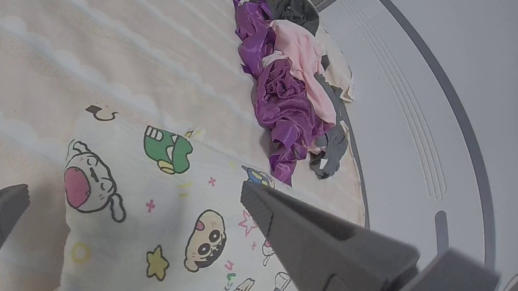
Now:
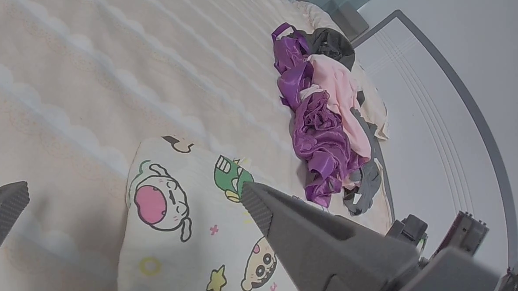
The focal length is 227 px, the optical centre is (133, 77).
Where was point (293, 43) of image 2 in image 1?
[255, 8]
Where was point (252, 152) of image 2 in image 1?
[211, 126]
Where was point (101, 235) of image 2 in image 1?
[47, 233]
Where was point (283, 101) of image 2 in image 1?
[245, 69]
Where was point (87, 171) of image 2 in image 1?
[26, 168]
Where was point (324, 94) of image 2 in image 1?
[287, 61]
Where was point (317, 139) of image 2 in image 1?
[280, 107]
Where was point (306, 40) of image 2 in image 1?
[269, 4]
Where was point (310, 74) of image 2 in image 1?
[272, 40]
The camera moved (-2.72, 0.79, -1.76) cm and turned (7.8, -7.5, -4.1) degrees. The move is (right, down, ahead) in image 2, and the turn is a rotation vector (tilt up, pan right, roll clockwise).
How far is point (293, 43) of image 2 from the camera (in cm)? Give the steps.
Match in image 1: (255, 8)
Lens distortion: too large to triangulate
Depth ≈ 49.9 cm
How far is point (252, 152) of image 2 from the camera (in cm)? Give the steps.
Match in image 1: (211, 126)
Lens distortion: too large to triangulate
Depth ≈ 25.8 cm
